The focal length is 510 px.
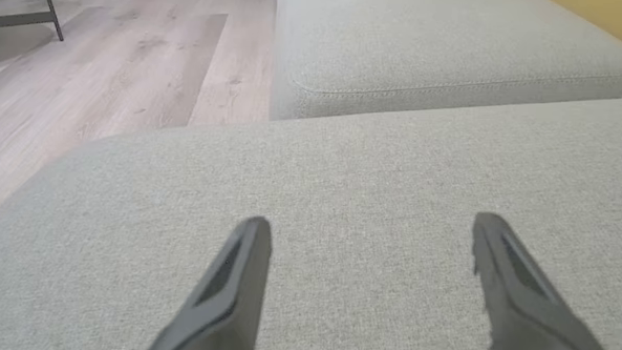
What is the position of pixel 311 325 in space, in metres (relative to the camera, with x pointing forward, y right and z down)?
(0.274, 0.000, 0.080)

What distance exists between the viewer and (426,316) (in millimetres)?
269

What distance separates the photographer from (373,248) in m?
0.318

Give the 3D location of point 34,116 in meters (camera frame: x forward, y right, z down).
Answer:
(1.516, -0.769, -0.164)

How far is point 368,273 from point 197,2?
2.581 meters

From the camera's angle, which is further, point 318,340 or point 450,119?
point 450,119

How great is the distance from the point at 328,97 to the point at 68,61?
155.4 cm

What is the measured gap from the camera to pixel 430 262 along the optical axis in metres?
0.302

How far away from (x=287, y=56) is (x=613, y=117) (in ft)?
1.591

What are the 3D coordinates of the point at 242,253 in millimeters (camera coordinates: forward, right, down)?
(93, -12, 14)

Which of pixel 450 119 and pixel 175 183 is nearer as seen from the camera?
pixel 175 183

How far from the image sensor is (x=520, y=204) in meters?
0.338

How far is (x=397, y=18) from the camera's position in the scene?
83.5cm

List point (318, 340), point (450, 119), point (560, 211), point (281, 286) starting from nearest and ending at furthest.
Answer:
point (318, 340), point (281, 286), point (560, 211), point (450, 119)

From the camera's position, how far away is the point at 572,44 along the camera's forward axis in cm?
72.3

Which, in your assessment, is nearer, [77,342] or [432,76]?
[77,342]

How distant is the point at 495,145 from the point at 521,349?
366 mm

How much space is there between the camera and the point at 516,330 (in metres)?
0.076

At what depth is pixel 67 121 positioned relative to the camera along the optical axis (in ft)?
4.845

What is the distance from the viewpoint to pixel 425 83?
67.0 centimetres

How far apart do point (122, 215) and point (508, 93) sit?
51.4cm

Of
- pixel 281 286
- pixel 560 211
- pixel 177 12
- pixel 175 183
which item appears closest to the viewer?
pixel 281 286

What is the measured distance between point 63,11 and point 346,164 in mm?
2646
